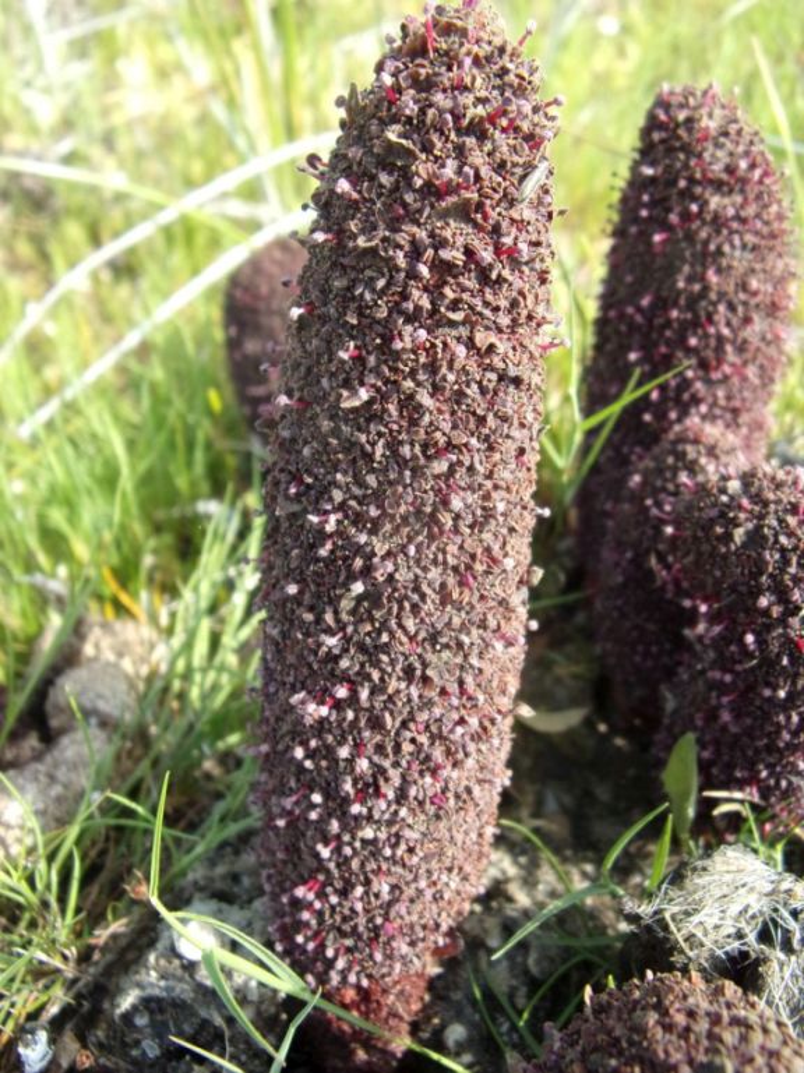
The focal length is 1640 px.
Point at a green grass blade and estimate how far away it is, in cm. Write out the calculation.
Location: (554, 911)
Edge pixels: (492, 955), (665, 807)
Span in the image = sqrt((665 - 492)^2 + (955 - 807)^2) = 228 px
Real span ≈ 3.5 cm
Distance = focal length * real span / span in the image = 1640 * 3.5 / 228 = 25.2 cm
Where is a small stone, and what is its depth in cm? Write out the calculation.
Location: (91, 696)
Edge pixels: (45, 708), (136, 687)
Span in the image = sqrt((136 - 45)^2 + (708 - 687)^2) = 93 px
Real span ≈ 1.7 cm
Distance = focal length * real span / span in the image = 1640 * 1.7 / 93 = 30.0 cm
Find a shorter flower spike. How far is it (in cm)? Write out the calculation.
Location: (691, 292)
Edge pixels: (595, 572), (725, 99)
Span in the image = sqrt((725 - 595)^2 + (572 - 99)^2) = 491 px
Real span ≈ 8.3 cm
Distance = focal length * real span / span in the image = 1640 * 8.3 / 491 = 27.7 cm
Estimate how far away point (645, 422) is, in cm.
29.0
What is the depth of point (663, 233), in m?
0.28
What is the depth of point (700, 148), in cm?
27.1
